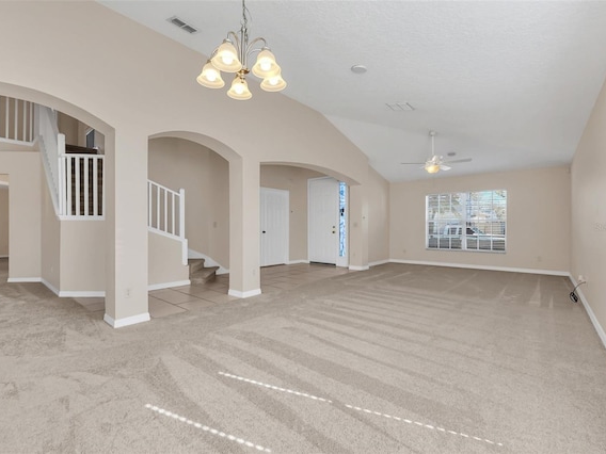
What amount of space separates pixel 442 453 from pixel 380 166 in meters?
8.13

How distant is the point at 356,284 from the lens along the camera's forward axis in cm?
648

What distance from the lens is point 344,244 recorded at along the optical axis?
29.8 feet

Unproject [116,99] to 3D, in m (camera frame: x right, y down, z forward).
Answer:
(-2.14, -1.47, 3.62)

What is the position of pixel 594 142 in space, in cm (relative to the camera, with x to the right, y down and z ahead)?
(363, -106, 415)

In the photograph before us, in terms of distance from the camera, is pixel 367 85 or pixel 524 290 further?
pixel 524 290

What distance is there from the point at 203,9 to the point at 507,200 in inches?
324

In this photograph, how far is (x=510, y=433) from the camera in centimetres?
190

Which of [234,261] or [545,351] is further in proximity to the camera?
[234,261]

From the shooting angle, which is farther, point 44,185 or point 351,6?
point 44,185

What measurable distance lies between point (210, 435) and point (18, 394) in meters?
1.51

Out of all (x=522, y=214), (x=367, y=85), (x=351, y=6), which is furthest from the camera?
(x=522, y=214)

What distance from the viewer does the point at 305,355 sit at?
2.91 metres

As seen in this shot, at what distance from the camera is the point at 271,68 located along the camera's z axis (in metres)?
2.52

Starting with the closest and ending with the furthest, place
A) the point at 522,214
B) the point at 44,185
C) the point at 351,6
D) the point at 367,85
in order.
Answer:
the point at 351,6, the point at 367,85, the point at 44,185, the point at 522,214

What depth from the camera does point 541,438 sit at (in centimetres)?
185

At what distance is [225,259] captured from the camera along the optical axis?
24.8 feet

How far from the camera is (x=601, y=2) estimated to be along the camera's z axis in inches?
97.9

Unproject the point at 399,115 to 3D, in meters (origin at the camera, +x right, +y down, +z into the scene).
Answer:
(1.74, -2.02, 5.91)

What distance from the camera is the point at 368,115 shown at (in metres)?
6.22

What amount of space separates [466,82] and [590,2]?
170 centimetres

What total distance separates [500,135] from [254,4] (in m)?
5.06

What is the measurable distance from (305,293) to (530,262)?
6190 mm
